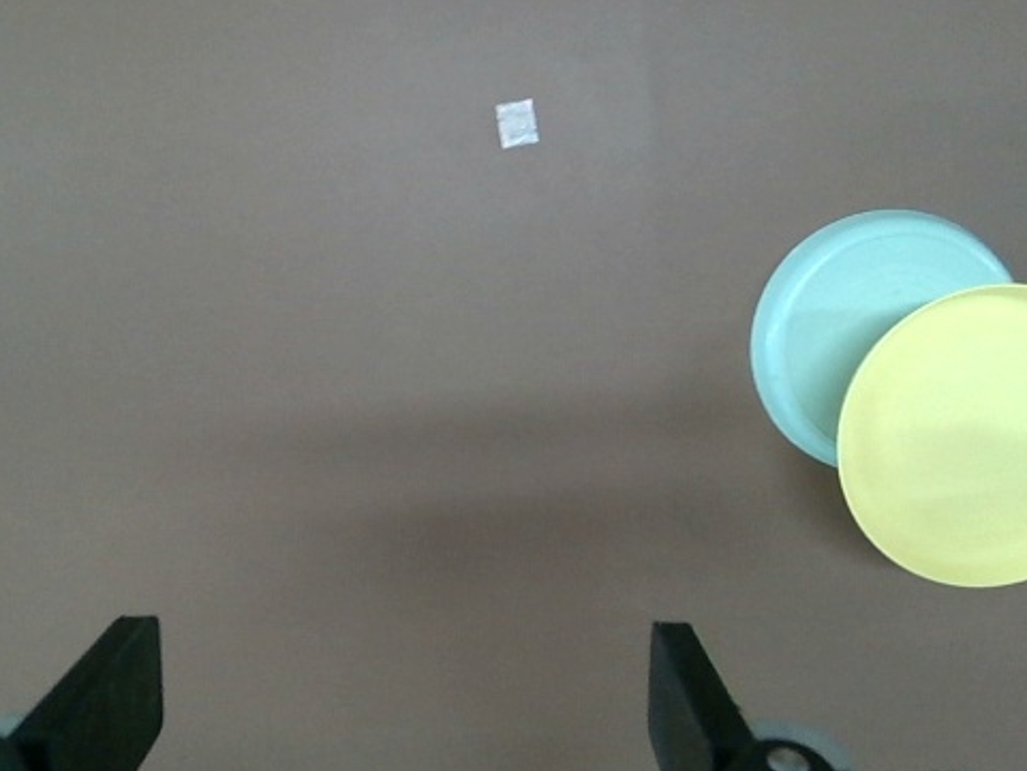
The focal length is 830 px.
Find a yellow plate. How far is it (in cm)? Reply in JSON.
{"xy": [989, 422], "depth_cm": 49.0}
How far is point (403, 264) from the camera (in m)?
0.570
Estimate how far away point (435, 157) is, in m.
0.559
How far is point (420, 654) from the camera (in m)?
0.603
